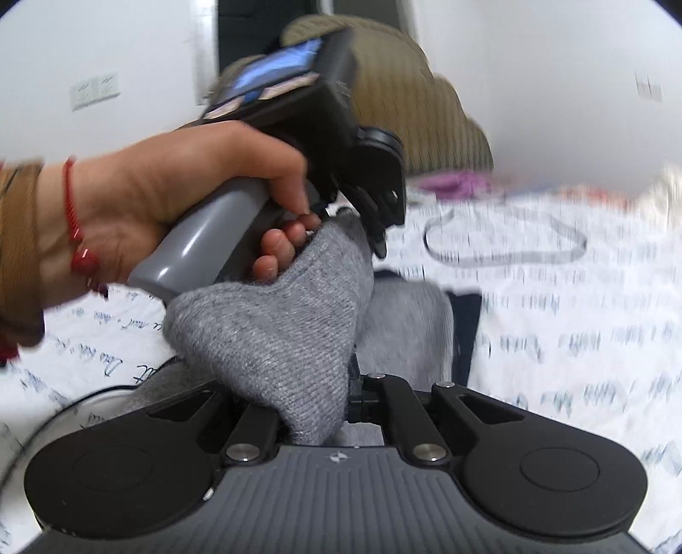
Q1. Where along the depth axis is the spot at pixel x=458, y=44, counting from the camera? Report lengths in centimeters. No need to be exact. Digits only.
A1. 142

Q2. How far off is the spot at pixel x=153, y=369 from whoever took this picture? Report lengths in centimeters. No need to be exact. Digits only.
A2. 24

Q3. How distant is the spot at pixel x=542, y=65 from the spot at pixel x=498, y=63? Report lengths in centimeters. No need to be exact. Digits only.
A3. 33

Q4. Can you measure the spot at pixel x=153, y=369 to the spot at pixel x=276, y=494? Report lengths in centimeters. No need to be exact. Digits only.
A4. 25

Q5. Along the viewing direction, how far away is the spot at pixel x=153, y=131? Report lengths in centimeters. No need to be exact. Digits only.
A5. 84

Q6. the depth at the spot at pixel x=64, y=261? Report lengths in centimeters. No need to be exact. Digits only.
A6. 9

